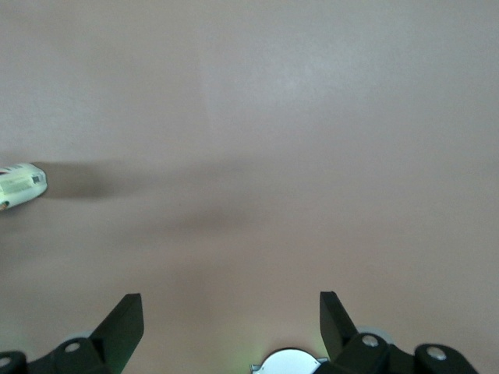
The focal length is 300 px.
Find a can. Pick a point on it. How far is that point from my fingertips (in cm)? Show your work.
Where the fingertips would meet: pixel (231, 298), depth ≈ 16.4 cm
Can: pixel (22, 185), depth ≈ 55.3 cm
Forward = object depth − fingertip depth = 55.3 − 16.4 = 38.9 cm
Right of the fingertips ≈ -41.4 cm
Down from the fingertips ≈ -6.6 cm
Straight-line distance = √(forward² + right² + down²) = √(38.9² + (-41.4)² + (-6.6)²) = 57.2 cm
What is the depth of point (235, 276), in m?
0.671
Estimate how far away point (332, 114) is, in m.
0.582
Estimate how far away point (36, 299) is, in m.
0.695
